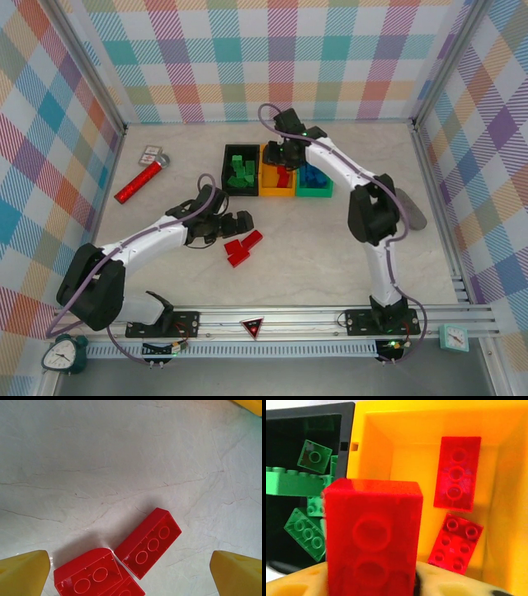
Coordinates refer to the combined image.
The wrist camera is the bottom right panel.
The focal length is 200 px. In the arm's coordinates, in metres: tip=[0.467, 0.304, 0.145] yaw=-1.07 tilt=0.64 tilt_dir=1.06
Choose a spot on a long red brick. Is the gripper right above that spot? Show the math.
Long red brick: pixel (371, 547)
Where the gripper would land: (372, 572)
Error right in the image ≈ 0.009 m
Error up in the image ≈ 0.016 m
Image right, in the arm's axes = (cos(yaw), sin(yaw)) = (cos(-1.07), sin(-1.07)) = (0.480, -0.877)
Image up, in the arm's axes = (-sin(yaw), cos(yaw)) = (0.877, 0.480)
Move = error right × image right + error up × image up = 0.009 × (0.480, -0.877) + 0.016 × (0.877, 0.480) = (0.018, 0.000) m
New position = tip + move = (0.467, 0.304) + (0.018, 0.000) = (0.485, 0.304) m
Distance to move = √(0.018² + 0.000²) = 0.018 m
Lined up (within 0.02 m)? 0.018 < 0.02, so yes
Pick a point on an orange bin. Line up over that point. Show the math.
Orange bin: pixel (376, 438)
Where the gripper would land: (372, 572)
Error right in the image ≈ -0.020 m, ignoring height (the point only appears right of the landing spot because of the viewpoint)
Error up in the image ≈ 0.091 m
Image right, in the arm's axes = (cos(yaw), sin(yaw)) = (cos(-1.07), sin(-1.07)) = (0.480, -0.877)
Image up, in the arm's axes = (-sin(yaw), cos(yaw)) = (0.877, 0.480)
Move = error right × image right + error up × image up = -0.020 × (0.480, -0.877) + 0.091 × (0.877, 0.480) = (0.070, 0.061) m
New position = tip + move = (0.467, 0.304) + (0.070, 0.061) = (0.537, 0.365) m
Distance to move = √(0.070² + 0.061²) = 0.093 m
Lined up before the move (within 0.02 m)? 0.093 ≥ 0.02, so no
